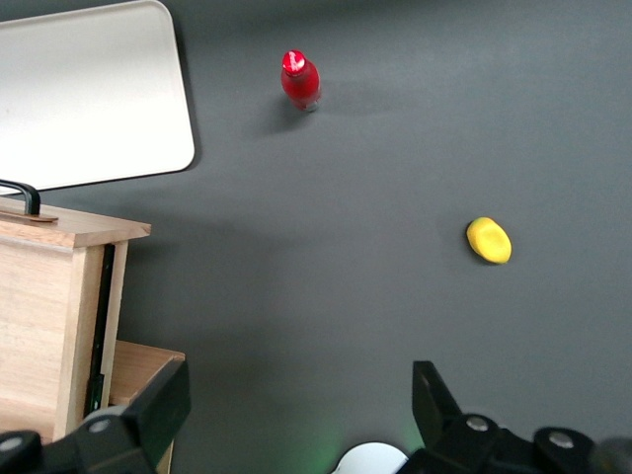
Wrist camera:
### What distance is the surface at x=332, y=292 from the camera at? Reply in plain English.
66.9 cm, roughly.

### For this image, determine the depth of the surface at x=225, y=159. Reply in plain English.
Somewhere near 64.4 cm.

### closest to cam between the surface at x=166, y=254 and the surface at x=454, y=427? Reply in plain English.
The surface at x=454, y=427 is closer.

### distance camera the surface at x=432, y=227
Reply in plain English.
Depth: 64.9 cm.

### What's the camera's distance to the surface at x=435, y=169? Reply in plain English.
About 63.6 cm.

